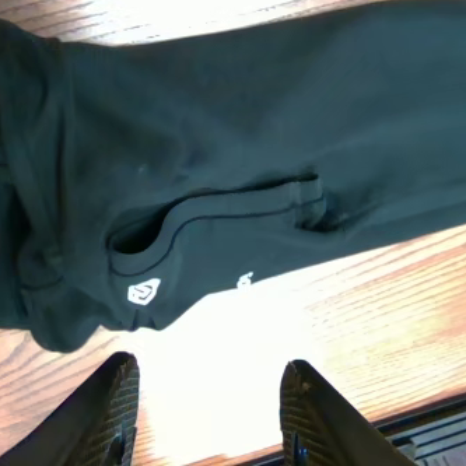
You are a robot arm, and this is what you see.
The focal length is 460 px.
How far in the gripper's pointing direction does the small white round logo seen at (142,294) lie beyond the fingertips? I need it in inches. 6.2
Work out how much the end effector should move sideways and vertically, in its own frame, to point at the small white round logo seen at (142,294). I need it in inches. 1.7 to the left and 3.7 down
